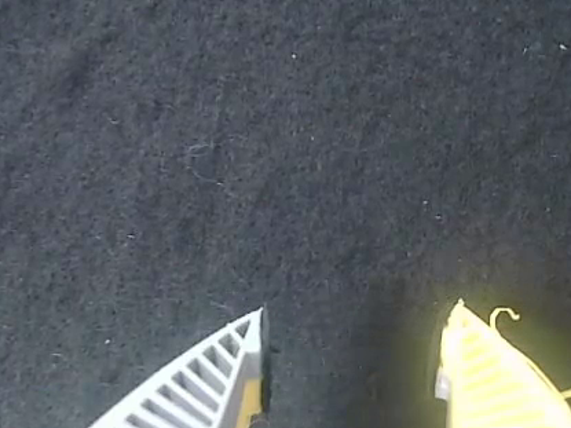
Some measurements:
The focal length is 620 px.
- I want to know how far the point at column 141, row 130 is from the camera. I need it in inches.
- About 6.9 in.
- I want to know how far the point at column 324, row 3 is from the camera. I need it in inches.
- About 7.0 in.
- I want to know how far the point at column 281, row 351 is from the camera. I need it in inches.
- About 6.2 in.
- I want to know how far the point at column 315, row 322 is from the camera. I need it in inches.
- About 6.2 in.
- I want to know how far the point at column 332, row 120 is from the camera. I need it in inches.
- About 6.7 in.
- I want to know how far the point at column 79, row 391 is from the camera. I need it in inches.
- About 6.3 in.
